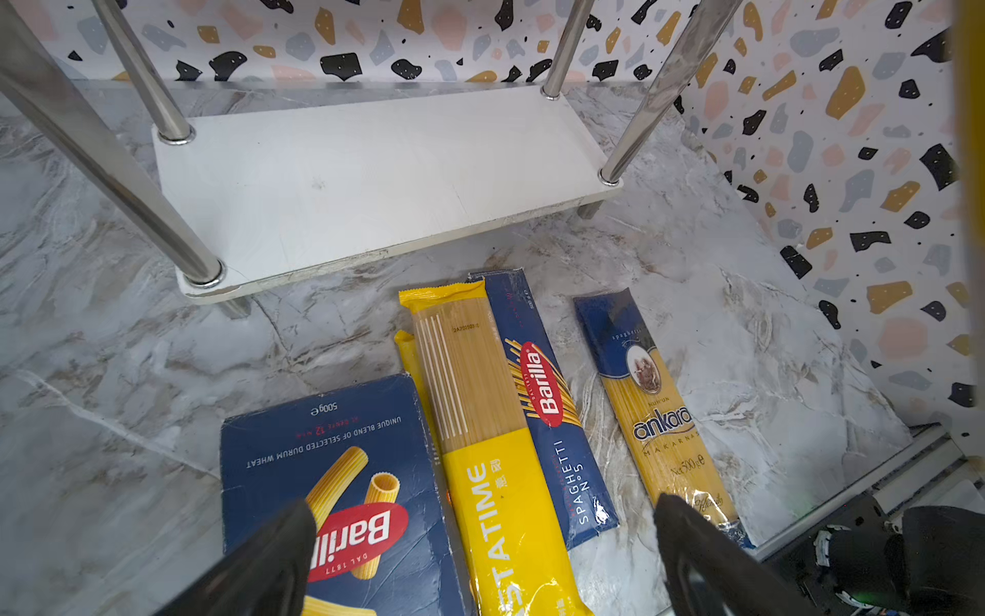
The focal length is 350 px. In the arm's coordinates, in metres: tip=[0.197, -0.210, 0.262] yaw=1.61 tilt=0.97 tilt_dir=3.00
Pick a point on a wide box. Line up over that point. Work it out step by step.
Wide box: pixel (342, 458)
Where the gripper would land: (426, 513)
Error right in the image ≈ -0.064 m
Error up in the image ≈ 0.035 m
Image right, in the arm's axes = (cos(yaw), sin(yaw)) = (cos(1.61), sin(1.61)) = (-0.039, 0.999)
Image up, in the arm's axes = (-sin(yaw), cos(yaw)) = (-0.999, -0.039)
Move = error right × image right + error up × image up = -0.064 × (-0.039, 0.999) + 0.035 × (-0.999, -0.039) = (-0.032, -0.065) m
Goal = tip + move = (0.197, -0.210) + (-0.032, -0.065) = (0.165, -0.275) m
Length of the move = √((-0.032)² + (-0.065)²) = 0.072 m
Already lined up (within 0.02 m)? 0.072 ≥ 0.02, so no
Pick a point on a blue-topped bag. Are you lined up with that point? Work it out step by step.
Blue-topped bag: pixel (660, 417)
Where the gripper would land: (426, 513)
Error right in the image ≈ 0.248 m
Error up in the image ≈ 0.084 m
Image right, in the arm's axes = (cos(yaw), sin(yaw)) = (cos(1.61), sin(1.61)) = (-0.039, 0.999)
Image up, in the arm's axes = (-sin(yaw), cos(yaw)) = (-0.999, -0.039)
Move = error right × image right + error up × image up = 0.248 × (-0.039, 0.999) + 0.084 × (-0.999, -0.039) = (-0.094, 0.244) m
Goal = tip + move = (0.197, -0.210) + (-0.094, 0.244) = (0.103, 0.034) m
Length of the move = √((-0.094)² + 0.244²) = 0.261 m
Lined up (within 0.02 m)? 0.261 ≥ 0.02, so no
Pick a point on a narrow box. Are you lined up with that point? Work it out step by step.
Narrow box: pixel (550, 406)
Where the gripper would land: (426, 513)
Error right in the image ≈ 0.115 m
Error up in the image ≈ 0.086 m
Image right, in the arm's axes = (cos(yaw), sin(yaw)) = (cos(1.61), sin(1.61)) = (-0.039, 0.999)
Image up, in the arm's axes = (-sin(yaw), cos(yaw)) = (-0.999, -0.039)
Move = error right × image right + error up × image up = 0.115 × (-0.039, 0.999) + 0.086 × (-0.999, -0.039) = (-0.090, 0.112) m
Goal = tip + move = (0.197, -0.210) + (-0.090, 0.112) = (0.107, -0.098) m
Length of the move = √((-0.090)² + 0.112²) = 0.144 m
Lined up (within 0.02 m)? 0.144 ≥ 0.02, so no
